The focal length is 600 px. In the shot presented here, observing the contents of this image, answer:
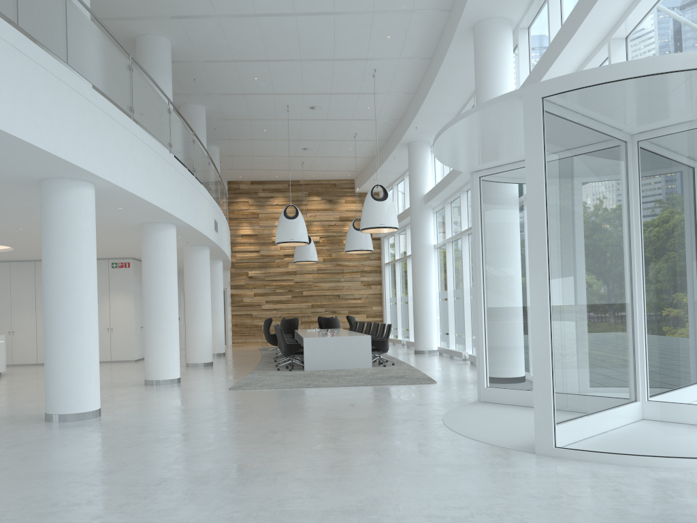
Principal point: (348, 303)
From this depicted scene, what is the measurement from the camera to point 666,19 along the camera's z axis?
5.72 meters

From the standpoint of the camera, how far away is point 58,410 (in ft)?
25.0

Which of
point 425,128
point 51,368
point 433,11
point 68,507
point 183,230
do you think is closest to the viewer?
point 68,507

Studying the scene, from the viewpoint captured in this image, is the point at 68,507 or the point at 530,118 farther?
the point at 530,118

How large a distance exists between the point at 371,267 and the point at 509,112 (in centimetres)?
1905

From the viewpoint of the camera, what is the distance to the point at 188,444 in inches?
239

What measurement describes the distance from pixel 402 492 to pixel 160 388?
7.70 meters

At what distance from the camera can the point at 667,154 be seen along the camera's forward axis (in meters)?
4.67

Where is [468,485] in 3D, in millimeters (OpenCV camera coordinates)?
(869, 1315, 4365)

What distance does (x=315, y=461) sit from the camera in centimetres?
521

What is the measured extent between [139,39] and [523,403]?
31.9 ft

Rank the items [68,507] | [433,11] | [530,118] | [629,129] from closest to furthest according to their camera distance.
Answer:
[68,507] → [629,129] → [530,118] → [433,11]

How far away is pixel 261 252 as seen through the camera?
24378mm

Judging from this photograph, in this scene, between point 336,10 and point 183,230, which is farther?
point 183,230

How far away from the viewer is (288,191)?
2454cm

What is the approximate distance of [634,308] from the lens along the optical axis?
476 cm

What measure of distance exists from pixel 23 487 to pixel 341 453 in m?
2.58

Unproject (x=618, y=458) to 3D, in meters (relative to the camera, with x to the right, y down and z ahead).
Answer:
(2.14, 1.23, 4.79)

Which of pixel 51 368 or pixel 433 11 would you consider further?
pixel 433 11

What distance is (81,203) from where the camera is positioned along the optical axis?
779cm

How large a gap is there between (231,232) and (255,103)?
370 inches

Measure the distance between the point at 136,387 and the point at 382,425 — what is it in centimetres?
627

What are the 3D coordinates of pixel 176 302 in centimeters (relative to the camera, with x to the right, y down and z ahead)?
(-334, -3, 1174)
